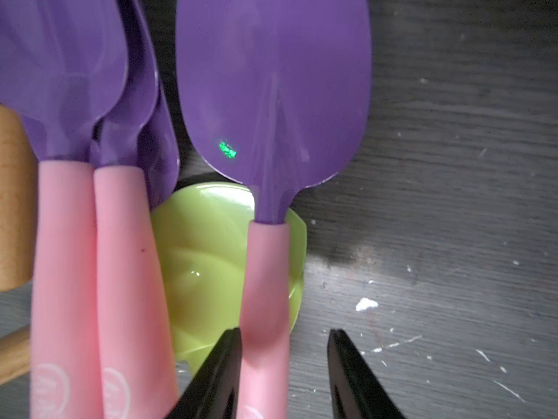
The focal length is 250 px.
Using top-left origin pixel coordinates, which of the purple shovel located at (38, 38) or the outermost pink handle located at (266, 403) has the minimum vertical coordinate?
the purple shovel
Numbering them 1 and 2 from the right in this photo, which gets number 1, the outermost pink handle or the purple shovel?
the outermost pink handle
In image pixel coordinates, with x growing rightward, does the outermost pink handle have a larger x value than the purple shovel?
yes
